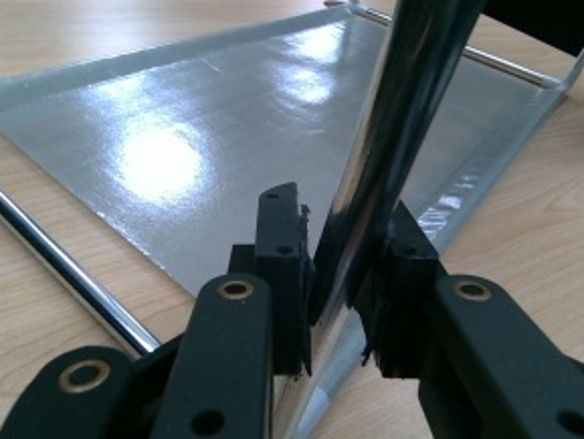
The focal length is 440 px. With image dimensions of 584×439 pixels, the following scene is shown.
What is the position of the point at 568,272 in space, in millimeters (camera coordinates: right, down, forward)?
(149, 28, 239)

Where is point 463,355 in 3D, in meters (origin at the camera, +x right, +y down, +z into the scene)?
(0.024, 0.019, 0.061)

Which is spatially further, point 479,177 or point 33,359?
point 479,177

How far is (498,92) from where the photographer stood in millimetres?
426

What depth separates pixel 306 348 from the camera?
0.278 ft

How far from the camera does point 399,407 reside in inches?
6.41

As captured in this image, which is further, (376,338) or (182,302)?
(182,302)

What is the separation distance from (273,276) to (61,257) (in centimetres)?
14.2

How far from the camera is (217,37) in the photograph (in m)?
0.390

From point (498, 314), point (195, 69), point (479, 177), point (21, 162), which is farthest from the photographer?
point (195, 69)

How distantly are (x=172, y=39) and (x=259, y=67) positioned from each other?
8.4 cm

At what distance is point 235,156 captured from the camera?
0.872 ft

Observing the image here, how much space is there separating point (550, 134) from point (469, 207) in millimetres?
163

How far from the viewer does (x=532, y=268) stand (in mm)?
236

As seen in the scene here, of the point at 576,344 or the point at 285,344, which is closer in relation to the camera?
the point at 285,344

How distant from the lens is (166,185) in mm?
234

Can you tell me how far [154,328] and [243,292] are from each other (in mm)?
108

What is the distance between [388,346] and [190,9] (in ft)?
1.502

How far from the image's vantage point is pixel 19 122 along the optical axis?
0.252 meters

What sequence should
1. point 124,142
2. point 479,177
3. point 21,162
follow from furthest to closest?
point 479,177 > point 124,142 > point 21,162

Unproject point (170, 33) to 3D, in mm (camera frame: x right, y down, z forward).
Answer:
(-110, -168, 392)

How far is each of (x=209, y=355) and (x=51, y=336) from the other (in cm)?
12.8

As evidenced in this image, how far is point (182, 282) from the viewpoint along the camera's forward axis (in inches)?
7.39
